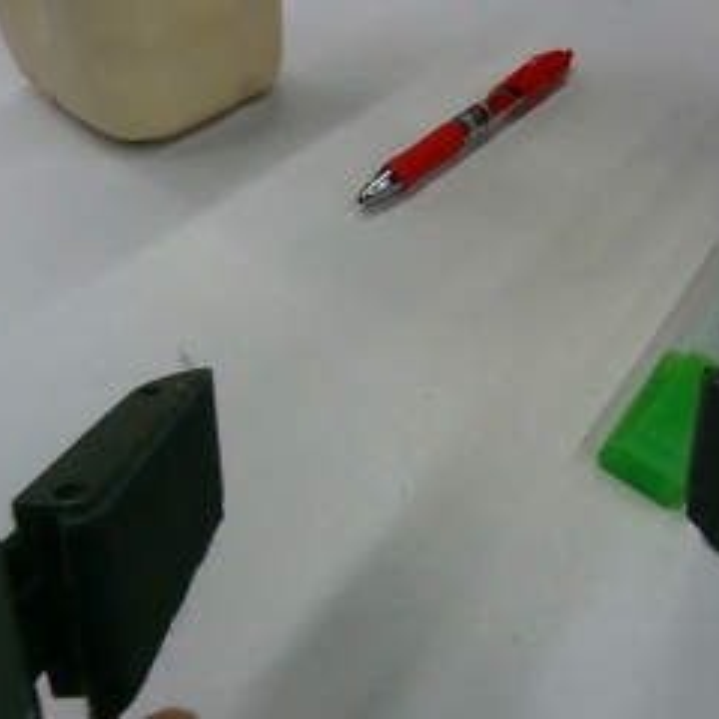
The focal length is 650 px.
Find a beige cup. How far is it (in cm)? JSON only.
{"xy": [145, 64], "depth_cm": 21.2}
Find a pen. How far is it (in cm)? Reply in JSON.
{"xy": [543, 73], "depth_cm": 28.2}
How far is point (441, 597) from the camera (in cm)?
14.8
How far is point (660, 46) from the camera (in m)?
0.333
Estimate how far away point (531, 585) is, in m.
0.151
